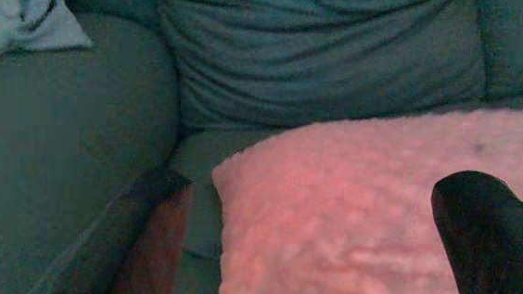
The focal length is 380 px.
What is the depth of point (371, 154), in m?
0.300
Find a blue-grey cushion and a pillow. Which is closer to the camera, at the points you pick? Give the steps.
Blue-grey cushion: pixel (287, 37), depth ≈ 50.9 cm
Pillow: pixel (337, 271), depth ≈ 21.8 cm
Comparison: 21.8 < 50.9
Closer to the camera: pillow
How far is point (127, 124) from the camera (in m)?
0.383
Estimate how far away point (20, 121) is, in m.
0.295
